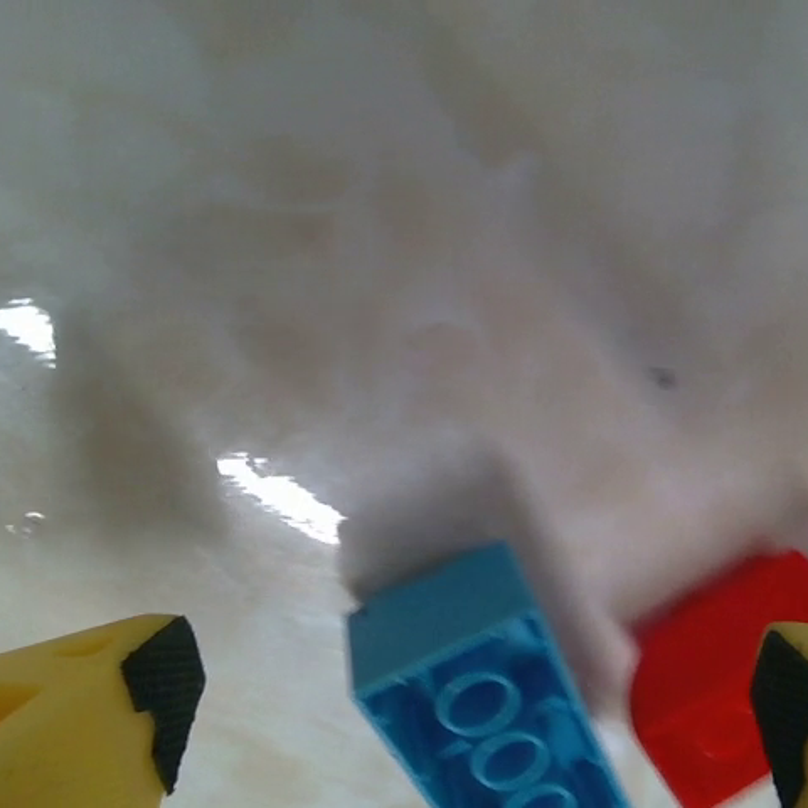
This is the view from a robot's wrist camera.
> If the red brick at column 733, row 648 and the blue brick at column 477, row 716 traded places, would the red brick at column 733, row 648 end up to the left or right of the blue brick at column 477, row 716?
left
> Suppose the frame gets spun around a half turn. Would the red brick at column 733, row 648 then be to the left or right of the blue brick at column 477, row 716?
left
